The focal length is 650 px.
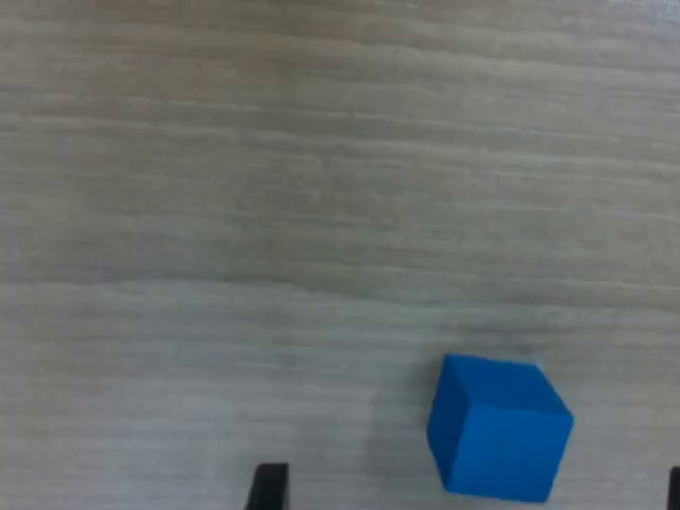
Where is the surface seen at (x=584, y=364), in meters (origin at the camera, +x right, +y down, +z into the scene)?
(0.066, 0.029, 0.176)

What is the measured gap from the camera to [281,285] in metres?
0.166

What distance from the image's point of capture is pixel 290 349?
17.2 centimetres

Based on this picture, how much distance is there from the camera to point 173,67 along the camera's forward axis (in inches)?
5.84

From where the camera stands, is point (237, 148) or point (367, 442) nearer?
point (237, 148)

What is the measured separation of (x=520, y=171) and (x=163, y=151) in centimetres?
8.6

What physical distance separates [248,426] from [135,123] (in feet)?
0.279

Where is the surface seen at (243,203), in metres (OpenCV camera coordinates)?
(-0.023, -0.013, 0.159)

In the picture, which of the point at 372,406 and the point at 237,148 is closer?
the point at 237,148

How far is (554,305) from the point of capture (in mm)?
171

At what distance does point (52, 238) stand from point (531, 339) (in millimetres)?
125

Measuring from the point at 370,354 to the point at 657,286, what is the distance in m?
0.076

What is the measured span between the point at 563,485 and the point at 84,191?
0.153 meters

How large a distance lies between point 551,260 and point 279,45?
3.37 inches

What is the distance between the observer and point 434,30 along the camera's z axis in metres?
0.148

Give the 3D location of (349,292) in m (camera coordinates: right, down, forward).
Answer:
(0.003, 0.009, 0.167)

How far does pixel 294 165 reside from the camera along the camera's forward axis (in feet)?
0.513

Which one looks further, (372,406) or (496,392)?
(372,406)

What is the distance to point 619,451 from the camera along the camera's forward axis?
0.185m

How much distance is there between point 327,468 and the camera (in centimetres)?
18.4

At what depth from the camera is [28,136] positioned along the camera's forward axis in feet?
0.499
